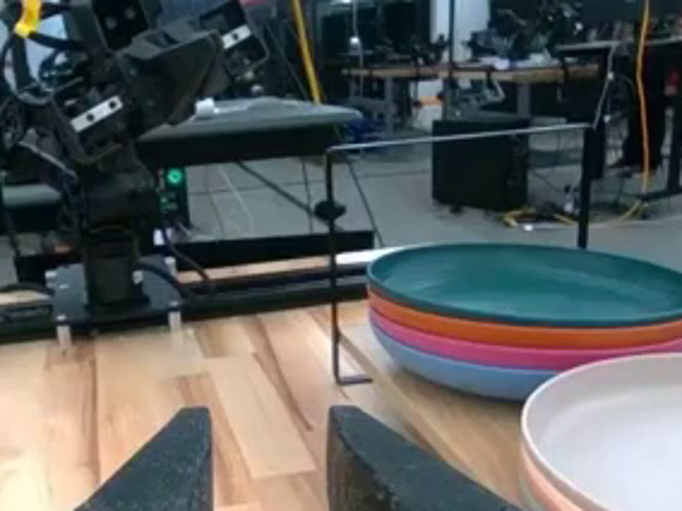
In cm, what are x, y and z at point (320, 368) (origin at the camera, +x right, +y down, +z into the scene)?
(-1.9, 9.3, 63.5)

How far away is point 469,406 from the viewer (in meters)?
0.461

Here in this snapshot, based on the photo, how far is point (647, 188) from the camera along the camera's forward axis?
4400 millimetres

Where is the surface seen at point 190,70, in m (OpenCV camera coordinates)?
(-0.110, -0.133, 0.558)

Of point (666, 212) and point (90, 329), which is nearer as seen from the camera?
point (90, 329)

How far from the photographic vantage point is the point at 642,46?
4.143 meters

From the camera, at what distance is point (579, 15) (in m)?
4.258

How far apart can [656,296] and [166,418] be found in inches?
13.06

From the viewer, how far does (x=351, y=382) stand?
603 millimetres

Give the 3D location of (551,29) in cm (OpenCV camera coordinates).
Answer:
(109.8, -120.9, 451.5)

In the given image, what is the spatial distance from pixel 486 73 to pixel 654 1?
2.734 ft

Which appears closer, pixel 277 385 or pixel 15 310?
pixel 277 385

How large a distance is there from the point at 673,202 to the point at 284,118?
12.326 feet

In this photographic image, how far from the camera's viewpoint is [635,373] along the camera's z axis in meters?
0.409

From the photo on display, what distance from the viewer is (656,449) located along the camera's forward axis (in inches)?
14.69

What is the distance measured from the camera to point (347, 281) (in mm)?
803

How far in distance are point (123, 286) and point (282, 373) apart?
19.9 cm

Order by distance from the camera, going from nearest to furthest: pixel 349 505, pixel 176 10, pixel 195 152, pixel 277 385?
pixel 349 505
pixel 277 385
pixel 195 152
pixel 176 10

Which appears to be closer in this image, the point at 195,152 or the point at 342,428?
the point at 342,428

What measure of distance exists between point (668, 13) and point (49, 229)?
3809 millimetres

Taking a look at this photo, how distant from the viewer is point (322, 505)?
44.2 centimetres

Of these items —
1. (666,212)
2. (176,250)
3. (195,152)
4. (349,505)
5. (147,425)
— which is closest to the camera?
(349,505)

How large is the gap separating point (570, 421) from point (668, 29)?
14.108 ft
